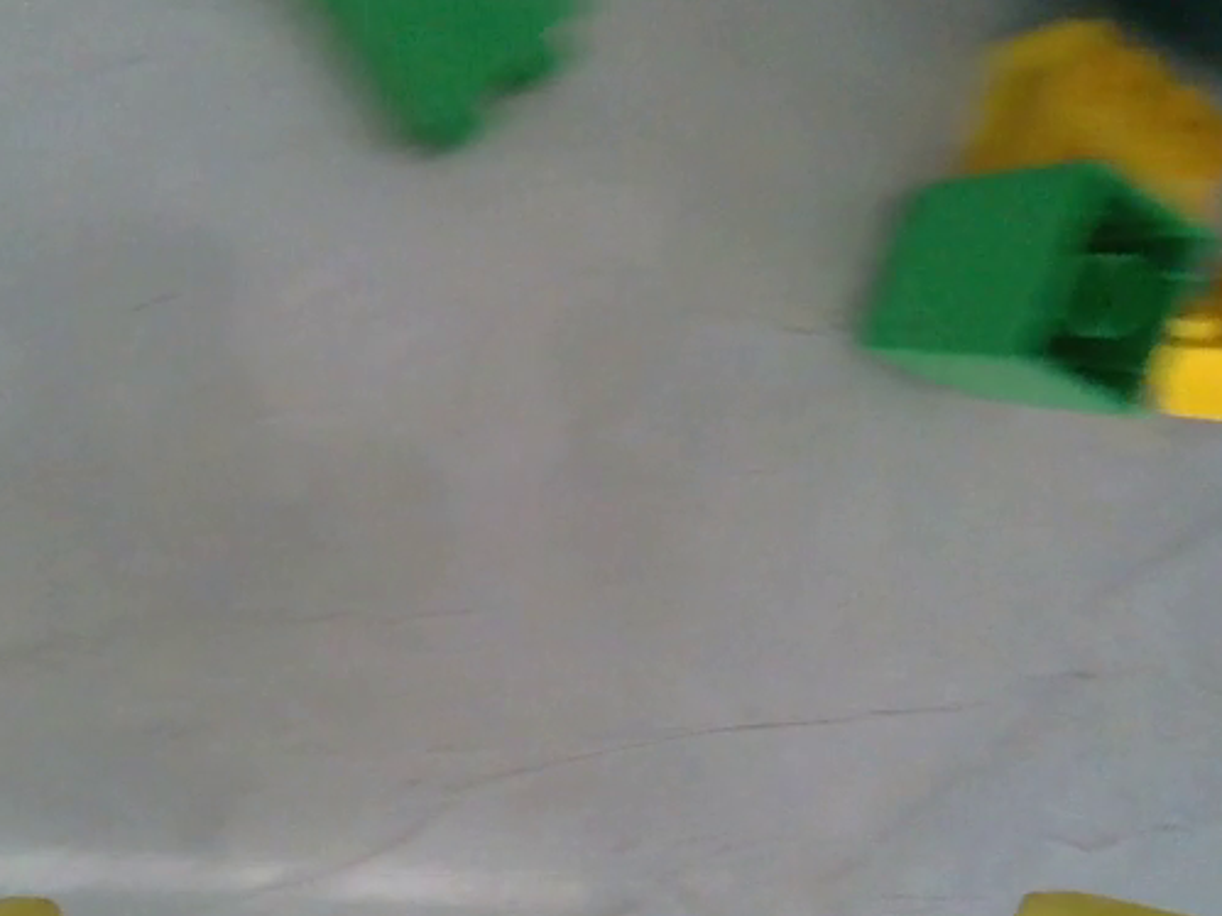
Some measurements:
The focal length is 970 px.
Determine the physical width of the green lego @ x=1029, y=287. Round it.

5 centimeters.

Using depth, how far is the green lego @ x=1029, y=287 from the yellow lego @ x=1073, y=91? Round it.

4 centimeters.

